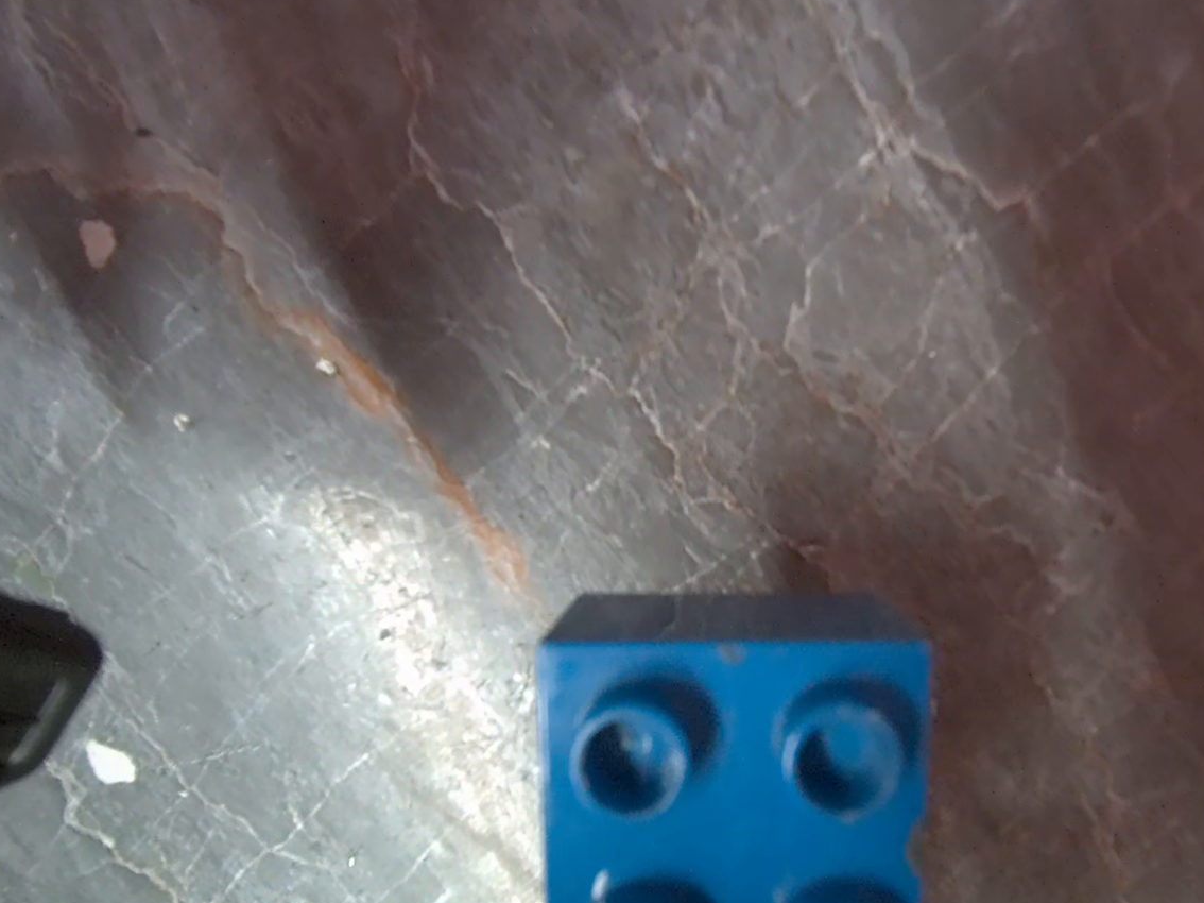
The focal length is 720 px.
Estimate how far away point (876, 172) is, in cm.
10.8
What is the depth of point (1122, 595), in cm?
11.8
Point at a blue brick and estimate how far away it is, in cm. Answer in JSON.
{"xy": [733, 718], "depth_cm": 5.8}
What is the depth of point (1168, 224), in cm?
11.0
